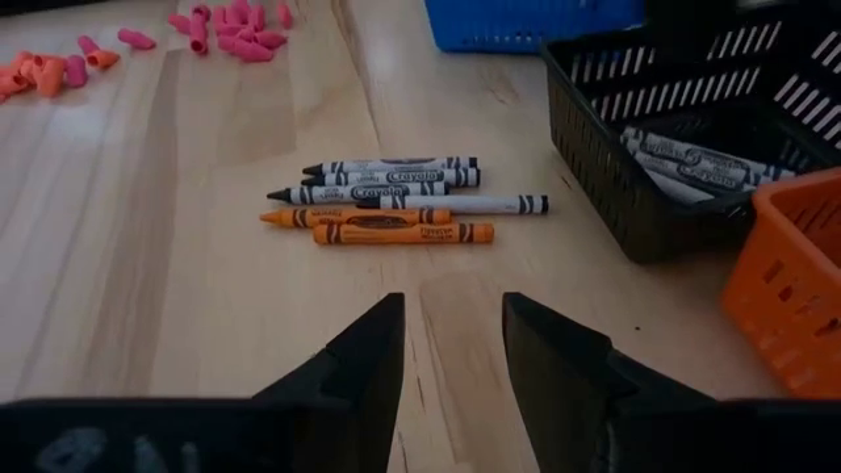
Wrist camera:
(1) How far forward must the end effector still travel before its fingertips come level with the orange crayon seen at (331, 234)?
(A) 0.09 m
(B) 0.38 m
(C) 0.18 m
(D) 0.04 m
Solution: A
(2) So is the orange tray seen at (781, 301) left of the fingers, or right of them?
(A) right
(B) left
Solution: A
(3) aim check on the orange crayon seen at (331, 234), tolerance 0.02 m
(A) No
(B) Yes
Solution: A
(4) Would a 0.06 m advance of the TCP along its approach vector fall short of the orange tray seen at (781, 301)?
(A) Yes
(B) No
Solution: B
